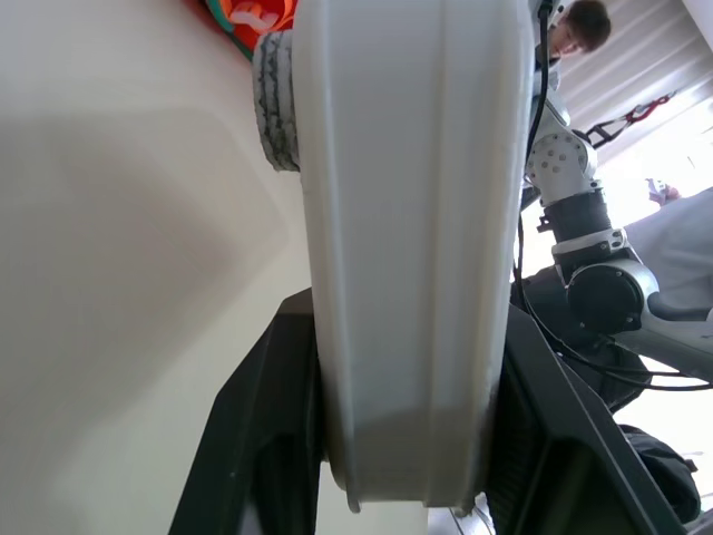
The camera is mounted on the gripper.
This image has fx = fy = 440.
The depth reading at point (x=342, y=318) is 2.4 inches.
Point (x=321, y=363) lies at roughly 2.6 inches from the camera.
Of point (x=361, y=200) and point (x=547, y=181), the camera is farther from point (x=547, y=181).
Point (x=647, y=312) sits 14.4 inches from the camera.
